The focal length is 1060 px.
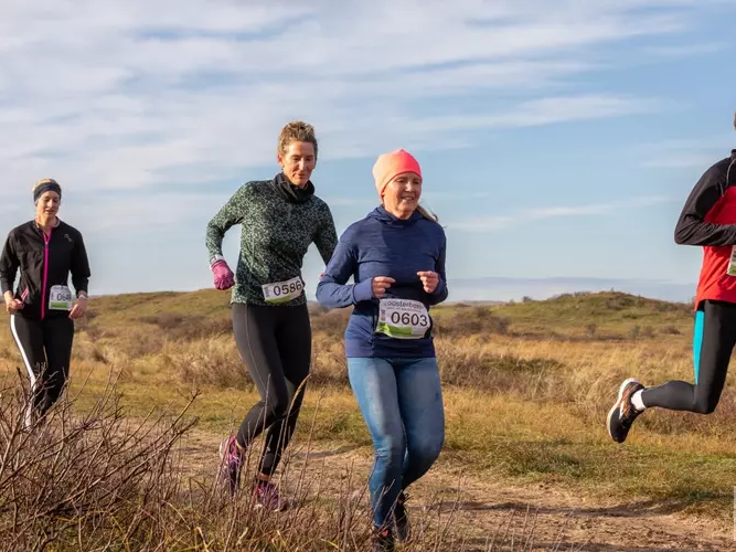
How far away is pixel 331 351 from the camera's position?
18.4 m

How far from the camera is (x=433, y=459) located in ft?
17.0

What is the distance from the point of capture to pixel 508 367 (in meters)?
19.5

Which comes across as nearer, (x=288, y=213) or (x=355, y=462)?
(x=288, y=213)

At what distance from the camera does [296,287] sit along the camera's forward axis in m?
6.45

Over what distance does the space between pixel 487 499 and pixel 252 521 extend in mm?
3359

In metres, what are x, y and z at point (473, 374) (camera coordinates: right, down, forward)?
(1.64, 1.53, 16.44)

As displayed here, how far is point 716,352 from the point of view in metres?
6.26

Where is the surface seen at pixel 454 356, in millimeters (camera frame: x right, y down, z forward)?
(1405, 1306, 17338)

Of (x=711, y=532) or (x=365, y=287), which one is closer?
(x=365, y=287)

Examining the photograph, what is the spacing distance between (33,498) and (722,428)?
8.65 meters

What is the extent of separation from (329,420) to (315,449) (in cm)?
110

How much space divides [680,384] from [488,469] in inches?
87.7

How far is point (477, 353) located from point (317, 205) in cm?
1307

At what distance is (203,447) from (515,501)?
348 centimetres

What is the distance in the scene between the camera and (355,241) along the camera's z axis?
535cm

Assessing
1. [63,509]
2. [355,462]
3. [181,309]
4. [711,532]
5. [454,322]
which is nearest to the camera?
[63,509]

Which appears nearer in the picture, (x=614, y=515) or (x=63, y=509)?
(x=63, y=509)

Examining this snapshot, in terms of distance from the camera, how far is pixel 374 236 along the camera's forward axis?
5324 millimetres

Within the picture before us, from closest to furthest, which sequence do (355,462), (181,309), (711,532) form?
(711,532), (355,462), (181,309)

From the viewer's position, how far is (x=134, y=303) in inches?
2893

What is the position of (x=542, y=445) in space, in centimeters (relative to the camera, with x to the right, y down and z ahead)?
(157, 152, 952)

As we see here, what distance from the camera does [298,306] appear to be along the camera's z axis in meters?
6.52
